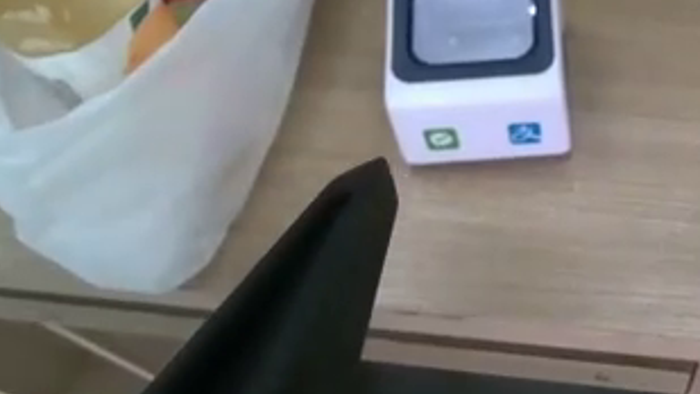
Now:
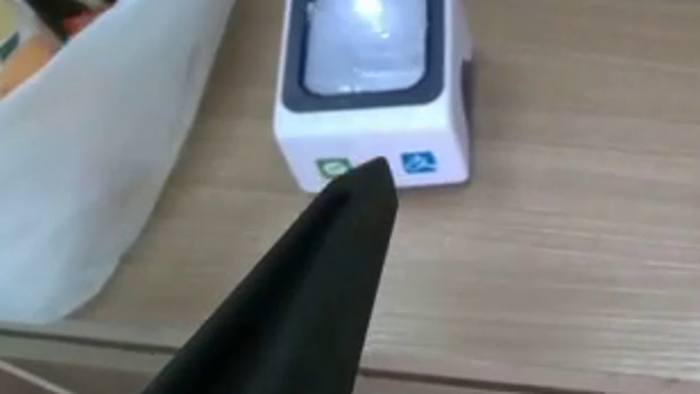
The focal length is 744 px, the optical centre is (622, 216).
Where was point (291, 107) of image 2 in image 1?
[401, 76]
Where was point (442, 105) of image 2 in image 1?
[553, 75]
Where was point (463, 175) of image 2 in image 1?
[565, 146]
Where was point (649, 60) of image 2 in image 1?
out of view
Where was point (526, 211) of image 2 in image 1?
[627, 182]
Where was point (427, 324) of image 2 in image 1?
[537, 293]
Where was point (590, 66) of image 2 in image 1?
[679, 39]
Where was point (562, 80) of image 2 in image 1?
[654, 52]
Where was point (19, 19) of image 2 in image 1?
out of view
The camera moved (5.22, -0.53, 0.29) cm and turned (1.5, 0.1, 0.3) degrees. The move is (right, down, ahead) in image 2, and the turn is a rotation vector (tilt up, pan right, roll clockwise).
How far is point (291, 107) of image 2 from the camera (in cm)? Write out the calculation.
In image 1: (401, 76)
Lens distortion: small
Corrected for the turn = (401, 76) rotated by (-1.5, -0.1, -0.3) degrees = (400, 97)
Parallax in x = 400 - 291 = 109 px
Pixels from centre = 400 - 622 = -222 px
Depth = (focal length × move right - pixels from centre × move ahead) / parallax = (744 × 5.22 - (-222) × 0.29) / 109 = (3883.68 - (-64.38)) / 109 = 3948.06 / 109 = 36.2 cm
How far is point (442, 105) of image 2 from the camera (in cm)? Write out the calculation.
In image 1: (553, 75)
Lens distortion: small
Corrected for the turn = (553, 75) rotated by (-1.5, -0.1, -0.3) degrees = (551, 95)
Parallax in x = 551 - 442 = 109 px
Pixels from centre = 551 - 622 = -71 px
Depth = (focal length × move right - pixels from centre × move ahead) / parallax = (744 × 5.22 - (-71) × 0.29) / 109 = (3883.68 - (-20.59)) / 109 = 3904.27 / 109 = 35.8 cm
